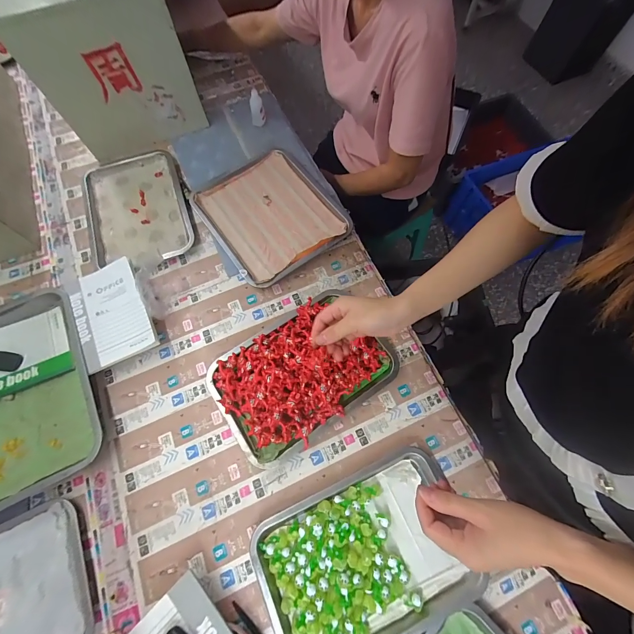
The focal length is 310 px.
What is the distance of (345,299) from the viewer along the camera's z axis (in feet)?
1.275

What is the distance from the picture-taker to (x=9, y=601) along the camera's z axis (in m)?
0.464

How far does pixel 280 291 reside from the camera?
64.1cm

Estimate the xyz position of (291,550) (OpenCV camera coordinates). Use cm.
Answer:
(-3.9, 35.4, 46.8)

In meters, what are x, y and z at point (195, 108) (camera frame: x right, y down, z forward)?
(-0.310, -0.531, 0.787)

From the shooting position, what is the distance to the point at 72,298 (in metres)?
0.600

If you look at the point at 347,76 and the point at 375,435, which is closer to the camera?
the point at 375,435

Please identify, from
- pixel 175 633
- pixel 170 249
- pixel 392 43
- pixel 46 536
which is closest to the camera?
pixel 175 633

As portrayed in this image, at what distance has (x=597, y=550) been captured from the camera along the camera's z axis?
0.245 metres

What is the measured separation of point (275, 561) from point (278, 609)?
0.057 meters

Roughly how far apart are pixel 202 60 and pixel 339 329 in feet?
3.448

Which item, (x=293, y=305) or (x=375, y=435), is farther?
(x=293, y=305)

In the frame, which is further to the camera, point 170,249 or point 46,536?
point 170,249

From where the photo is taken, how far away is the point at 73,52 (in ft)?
1.997

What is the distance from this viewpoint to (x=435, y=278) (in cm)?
37.9

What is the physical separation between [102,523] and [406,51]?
942 millimetres

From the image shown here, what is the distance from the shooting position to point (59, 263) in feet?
2.241

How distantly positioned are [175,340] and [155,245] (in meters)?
0.240

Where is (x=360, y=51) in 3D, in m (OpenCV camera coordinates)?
(0.092, -0.570, 0.663)

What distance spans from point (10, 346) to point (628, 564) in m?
0.919

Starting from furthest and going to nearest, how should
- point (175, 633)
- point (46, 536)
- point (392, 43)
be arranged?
1. point (392, 43)
2. point (46, 536)
3. point (175, 633)

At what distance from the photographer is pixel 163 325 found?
0.618 metres

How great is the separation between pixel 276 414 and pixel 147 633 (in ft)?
1.048
